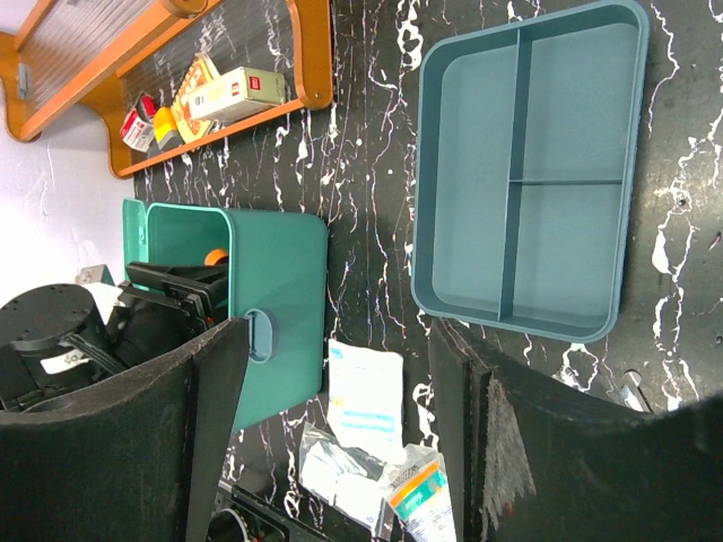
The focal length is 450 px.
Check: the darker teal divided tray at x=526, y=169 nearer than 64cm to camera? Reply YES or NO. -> YES
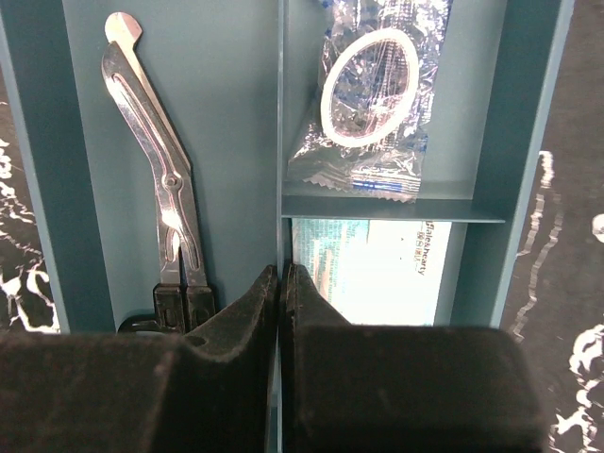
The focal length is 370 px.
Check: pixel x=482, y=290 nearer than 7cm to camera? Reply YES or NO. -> NO
